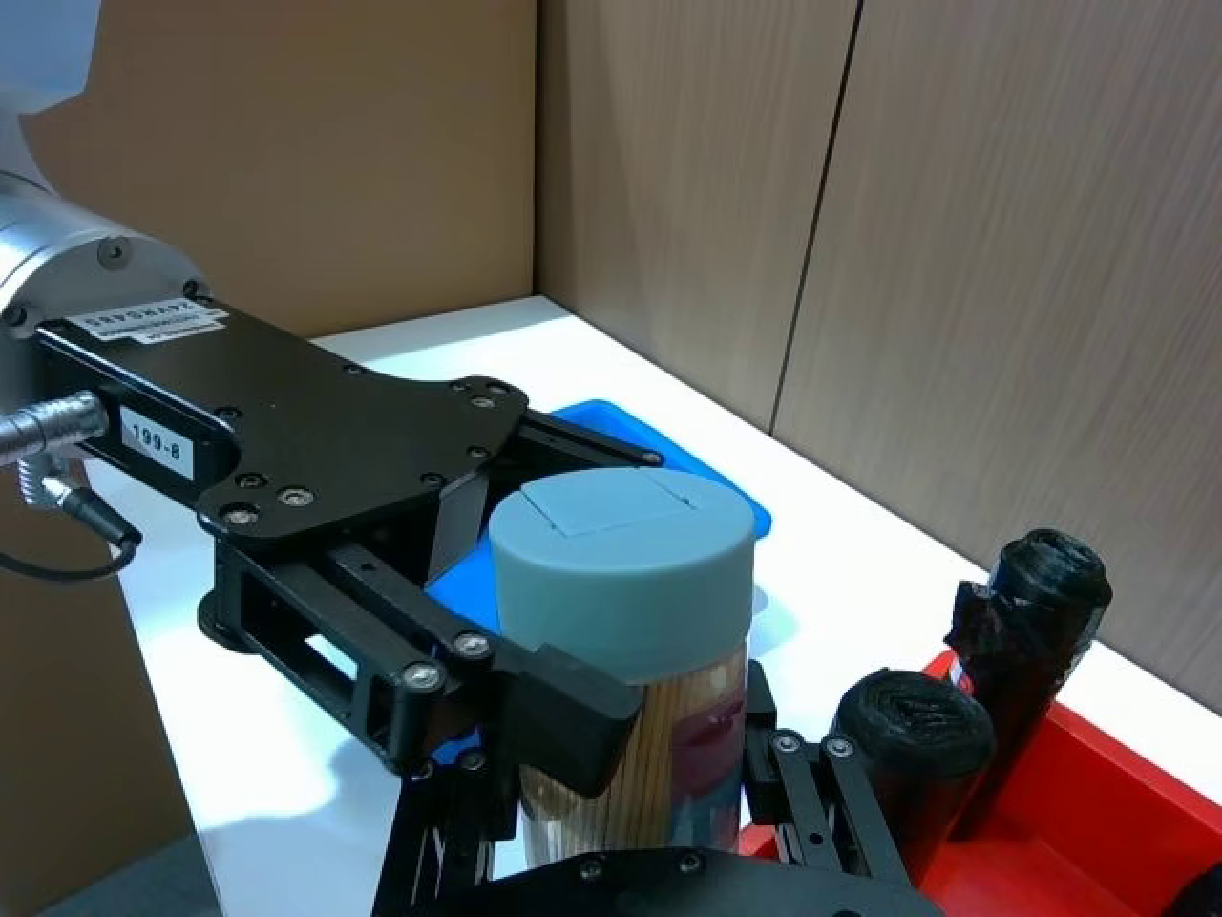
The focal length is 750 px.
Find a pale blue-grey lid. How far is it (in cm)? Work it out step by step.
Position in the image: (621, 562)
Edge pixels: (497, 575), (751, 575)
Size in pixels = 751 - 497 = 254 px
Physical size ≈ 4.2 cm
Depth = focal length * physical size / size in pixels = 750 * 4.2 / 254 = 12.4 cm
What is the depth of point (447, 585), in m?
0.482
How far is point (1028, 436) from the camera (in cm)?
48.7
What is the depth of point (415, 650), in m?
0.113
